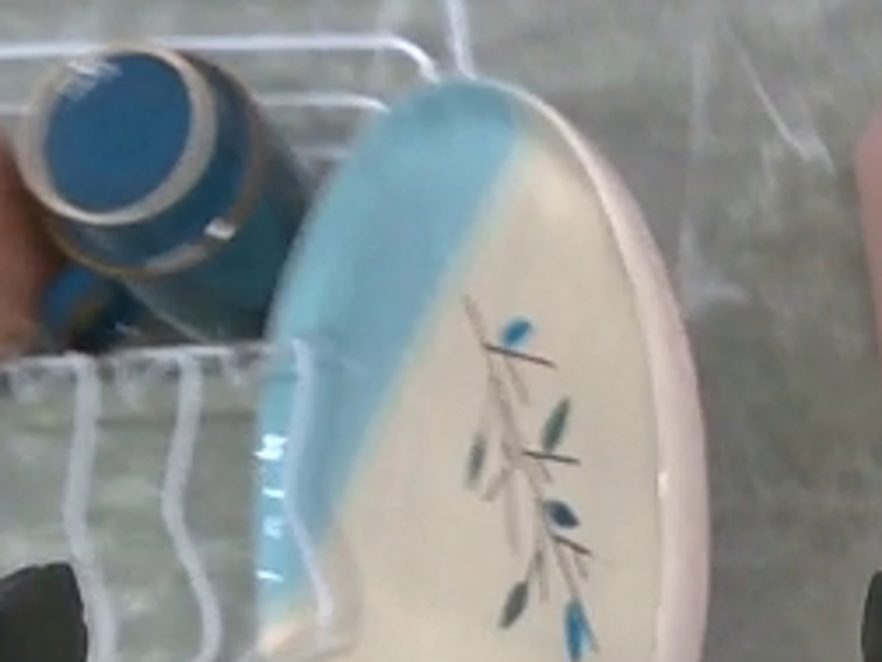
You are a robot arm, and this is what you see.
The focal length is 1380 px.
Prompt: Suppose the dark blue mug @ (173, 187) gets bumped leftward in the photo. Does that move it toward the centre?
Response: no

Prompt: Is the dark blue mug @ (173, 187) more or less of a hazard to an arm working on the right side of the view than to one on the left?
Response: less

